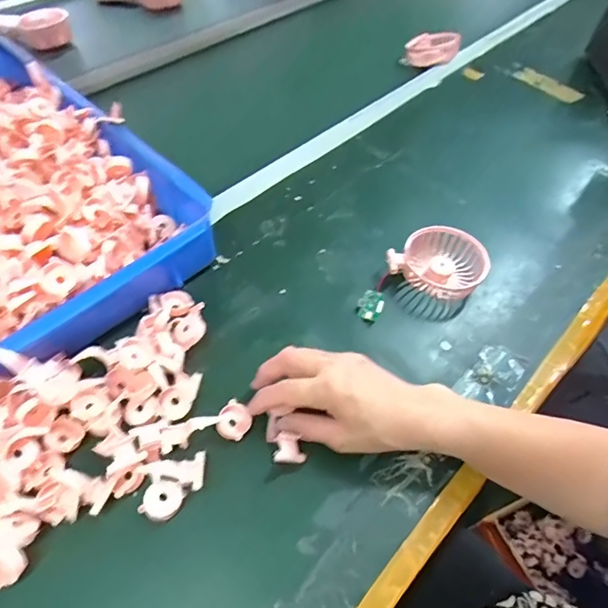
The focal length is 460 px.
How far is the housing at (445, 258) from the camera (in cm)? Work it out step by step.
Edge pixels: (386, 262), (490, 262)
Real size ≈ 11.8 cm
Apparent size = 490 − 386 = 104 px
Distance from the camera = focal length × real size / apparent size = 460 × 11.8 / 104 = 52.2 cm
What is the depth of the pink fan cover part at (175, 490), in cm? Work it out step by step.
Edge pixels: (166, 459), (166, 521)
Real size ≈ 5.0 cm
Apparent size = 521 − 459 = 62 px
Distance from the camera = focal length × real size / apparent size = 460 × 5.0 / 62 = 37.1 cm
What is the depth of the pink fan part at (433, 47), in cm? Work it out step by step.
Edge pixels: (404, 51), (460, 47)
Real size ≈ 10.0 cm
Apparent size = √((460 − 404)² + (51 − 47)²) = 56 px
Distance from the camera = focal length × real size / apparent size = 460 × 10.0 / 56 = 82.1 cm
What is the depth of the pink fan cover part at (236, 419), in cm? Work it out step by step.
Edge pixels: (245, 406), (221, 437)
Real size ≈ 3.5 cm
Apparent size = √((245 − 221)² + (437 − 406)²) = 39 px
Distance from the camera = focal length × real size / apparent size = 460 × 3.5 / 39 = 41.3 cm
